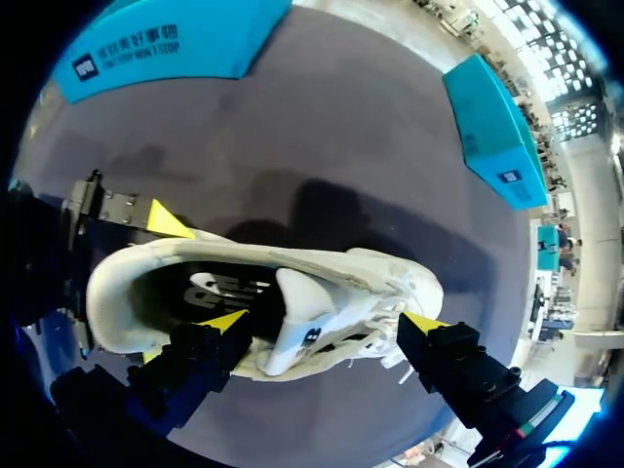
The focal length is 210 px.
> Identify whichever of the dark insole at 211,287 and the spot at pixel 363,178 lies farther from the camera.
The spot at pixel 363,178.
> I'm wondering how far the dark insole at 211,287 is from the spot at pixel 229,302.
About 0.017 m.
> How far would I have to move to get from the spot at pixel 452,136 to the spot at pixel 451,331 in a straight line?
About 0.397 m.
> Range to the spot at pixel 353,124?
About 0.225 m.
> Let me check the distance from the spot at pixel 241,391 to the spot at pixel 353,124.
About 0.332 m.
